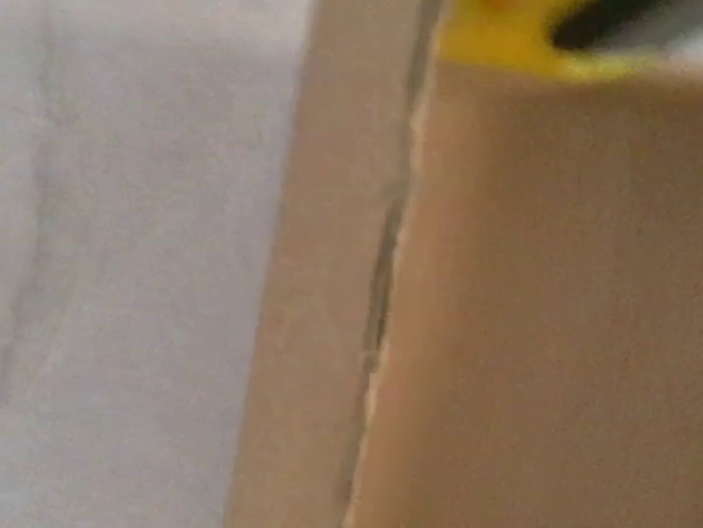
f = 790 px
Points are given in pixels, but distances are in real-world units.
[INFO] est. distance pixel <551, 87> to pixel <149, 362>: 16 centimeters
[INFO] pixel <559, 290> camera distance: 26 centimeters
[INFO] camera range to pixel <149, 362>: 28 centimeters
